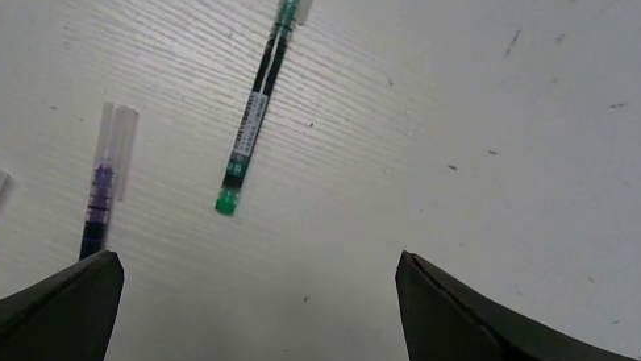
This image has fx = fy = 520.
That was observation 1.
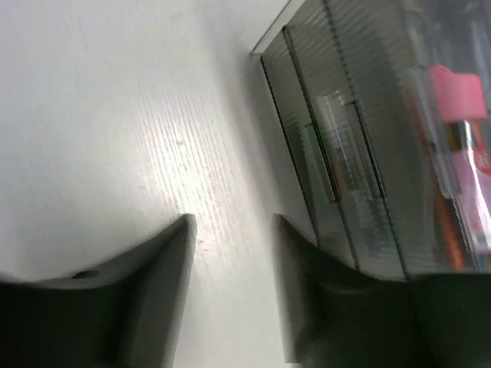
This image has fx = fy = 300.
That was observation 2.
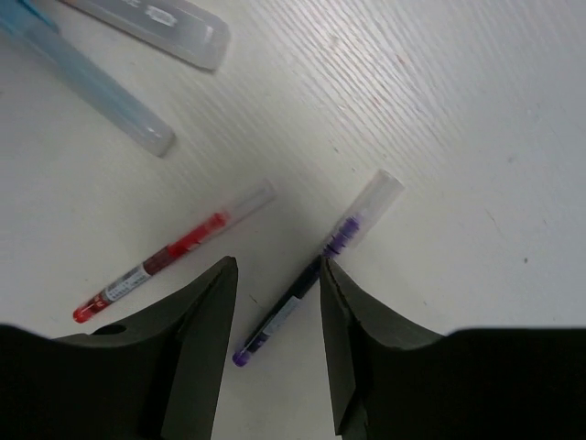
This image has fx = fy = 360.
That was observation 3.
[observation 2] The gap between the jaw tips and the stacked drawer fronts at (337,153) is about 11.7 centimeters.
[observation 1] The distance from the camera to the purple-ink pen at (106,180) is 24.3 centimeters.
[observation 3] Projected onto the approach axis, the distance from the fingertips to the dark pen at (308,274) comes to 2.3 centimeters.
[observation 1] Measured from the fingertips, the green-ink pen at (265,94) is 11.8 centimeters away.
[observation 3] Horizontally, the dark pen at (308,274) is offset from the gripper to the right.
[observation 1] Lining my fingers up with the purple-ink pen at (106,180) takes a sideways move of 7.7 centimeters to the left.
